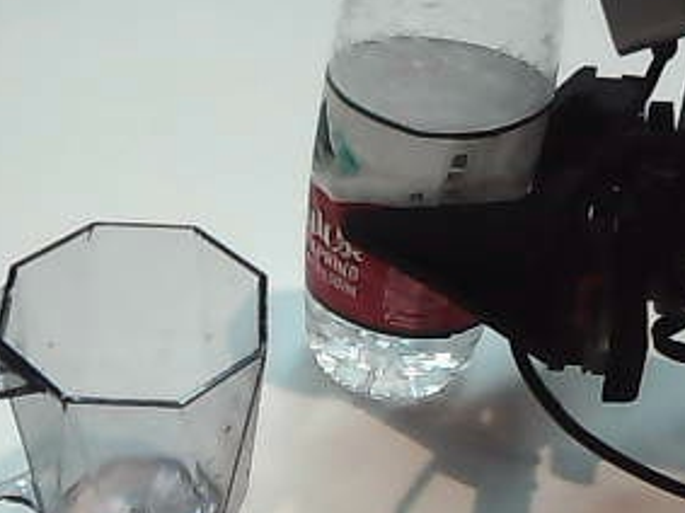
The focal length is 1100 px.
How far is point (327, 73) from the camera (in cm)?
35.6
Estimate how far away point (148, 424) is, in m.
0.301
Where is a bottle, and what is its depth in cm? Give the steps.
Position in the image: (444, 68)
Opposite edges: (333, 54), (548, 103)
Apparent size = √((548 − 333)² + (103 − 54)²) = 221 px
Actual size ≈ 6.7 cm
Depth = focal length × actual size ÷ apparent size = 1100 × 6.7 ÷ 221 = 33.3 cm
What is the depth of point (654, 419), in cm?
42.2
